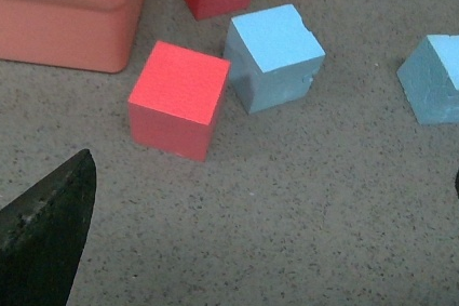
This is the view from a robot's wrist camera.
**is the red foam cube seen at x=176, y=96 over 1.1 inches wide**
yes

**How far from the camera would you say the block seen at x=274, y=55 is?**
13.0 inches

